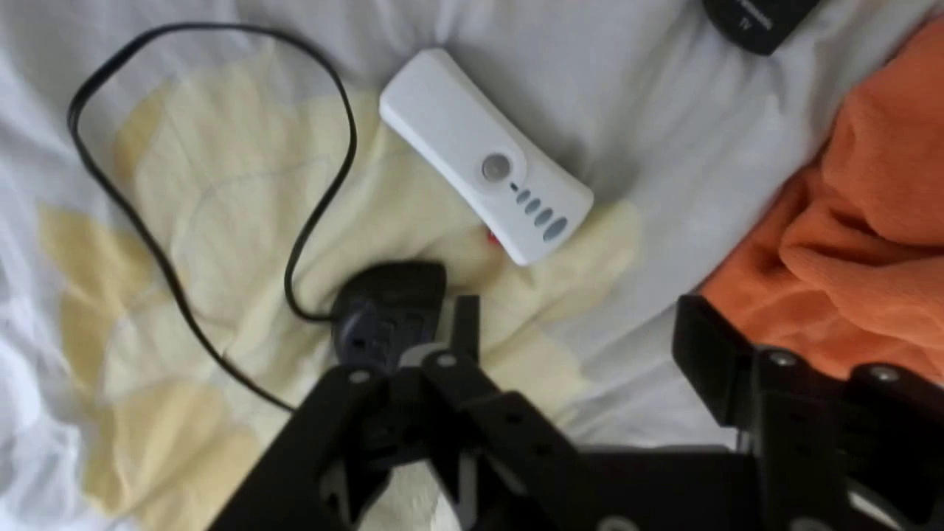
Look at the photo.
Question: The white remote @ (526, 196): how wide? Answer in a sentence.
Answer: For the white remote @ (526, 196), the width is 4.4 cm.

